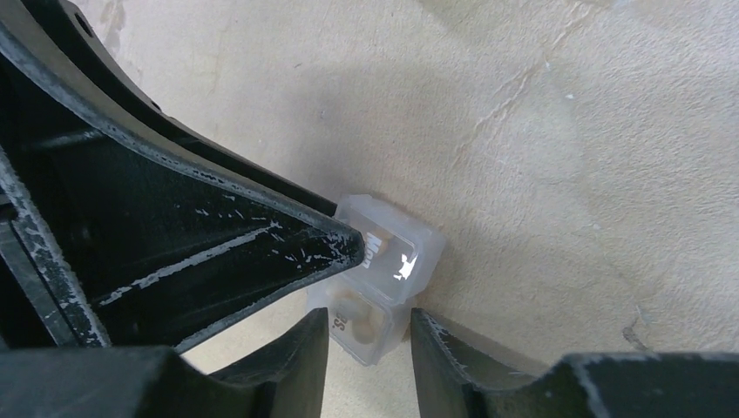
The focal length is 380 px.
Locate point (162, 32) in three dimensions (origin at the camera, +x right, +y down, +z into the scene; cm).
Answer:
(-14.5, -12.3, 25.5)

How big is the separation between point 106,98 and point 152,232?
0.117 feet

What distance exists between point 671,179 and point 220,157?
140 mm

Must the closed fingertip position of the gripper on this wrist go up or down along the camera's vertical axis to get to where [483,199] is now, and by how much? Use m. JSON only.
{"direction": "up", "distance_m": 0.041}

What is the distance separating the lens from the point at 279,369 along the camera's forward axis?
0.255ft

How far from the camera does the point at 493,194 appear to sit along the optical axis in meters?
0.132

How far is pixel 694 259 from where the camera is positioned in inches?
3.99

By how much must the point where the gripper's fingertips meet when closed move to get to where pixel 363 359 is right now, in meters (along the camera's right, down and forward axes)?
(-0.003, 0.021, 0.002)

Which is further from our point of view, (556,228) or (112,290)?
(556,228)

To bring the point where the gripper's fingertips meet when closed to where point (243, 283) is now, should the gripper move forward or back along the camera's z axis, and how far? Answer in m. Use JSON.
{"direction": "back", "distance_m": 0.028}

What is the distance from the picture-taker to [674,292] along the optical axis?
10.5cm

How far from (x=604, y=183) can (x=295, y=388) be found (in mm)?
102

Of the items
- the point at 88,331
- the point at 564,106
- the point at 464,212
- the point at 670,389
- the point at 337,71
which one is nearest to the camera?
the point at 670,389

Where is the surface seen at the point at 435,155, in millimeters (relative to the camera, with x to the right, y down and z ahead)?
(22, -22, 144)

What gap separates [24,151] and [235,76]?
0.473 feet

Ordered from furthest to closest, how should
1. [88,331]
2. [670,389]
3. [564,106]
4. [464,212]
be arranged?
[464,212] → [564,106] → [88,331] → [670,389]

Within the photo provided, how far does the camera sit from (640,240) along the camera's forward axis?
0.108 m

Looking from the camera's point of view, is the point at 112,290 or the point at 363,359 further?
the point at 363,359

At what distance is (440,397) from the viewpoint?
0.264 ft

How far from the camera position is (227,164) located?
13.4cm

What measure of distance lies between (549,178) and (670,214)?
0.109ft

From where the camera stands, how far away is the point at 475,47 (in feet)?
0.431

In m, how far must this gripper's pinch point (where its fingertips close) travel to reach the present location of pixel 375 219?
0.034

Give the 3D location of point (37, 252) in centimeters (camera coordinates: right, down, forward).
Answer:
(-7.6, 0.9, 8.4)

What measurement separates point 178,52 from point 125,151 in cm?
18.9

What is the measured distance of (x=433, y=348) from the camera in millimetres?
94

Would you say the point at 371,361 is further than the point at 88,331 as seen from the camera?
Yes
